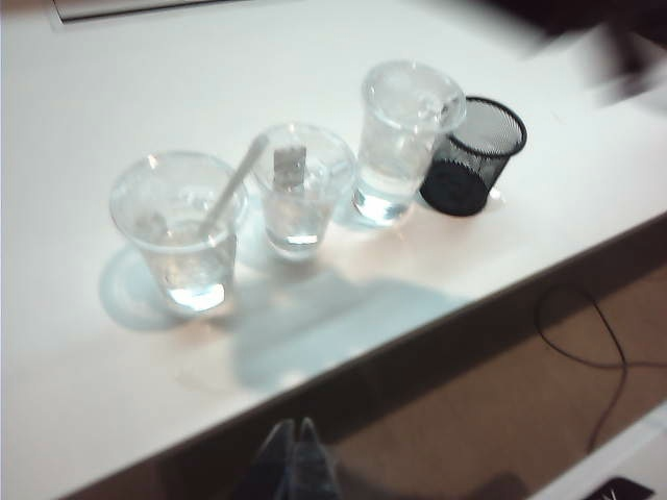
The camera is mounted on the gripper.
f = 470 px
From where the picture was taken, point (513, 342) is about 53.2 inches away.
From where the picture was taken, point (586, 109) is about 27.8 inches away.
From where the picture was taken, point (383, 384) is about 48.1 inches away.
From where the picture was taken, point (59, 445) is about 14.2 inches away.
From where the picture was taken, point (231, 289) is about 17.8 inches away.
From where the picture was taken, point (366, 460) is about 43.8 inches away.
